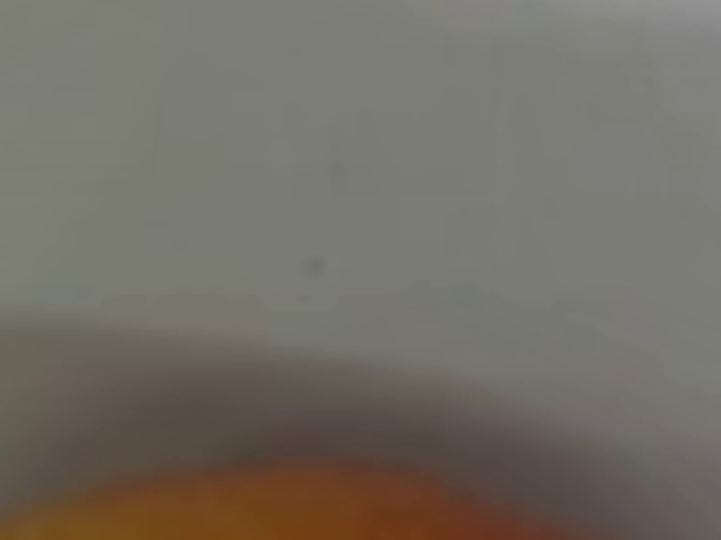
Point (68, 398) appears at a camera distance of 0.119 metres.
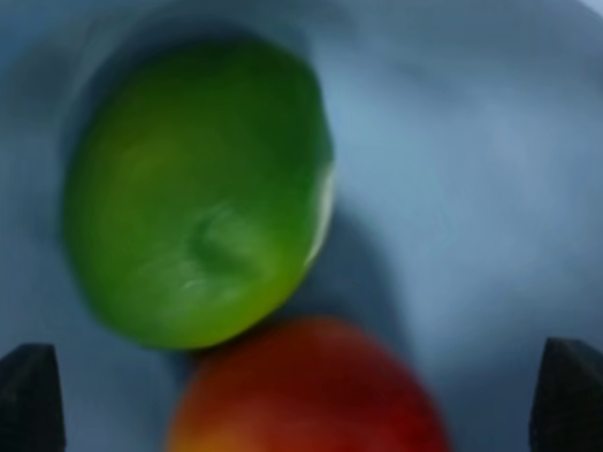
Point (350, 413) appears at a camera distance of 0.167 metres.
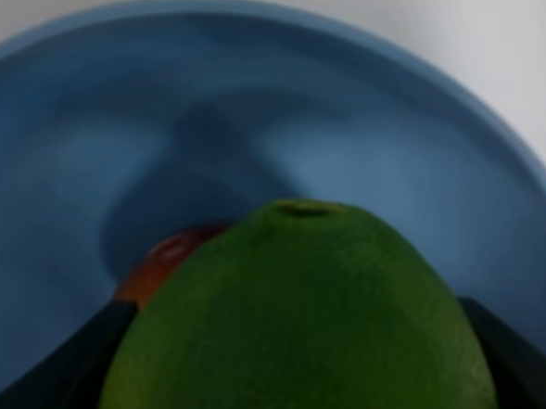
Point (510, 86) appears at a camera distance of 0.208 metres.
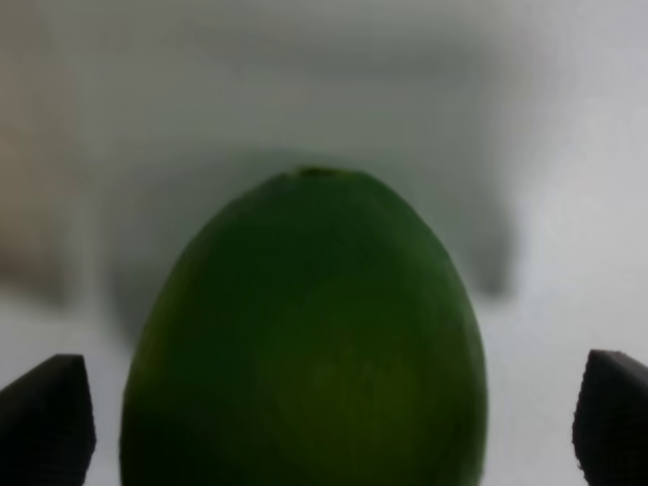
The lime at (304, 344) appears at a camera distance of 0.097 metres.
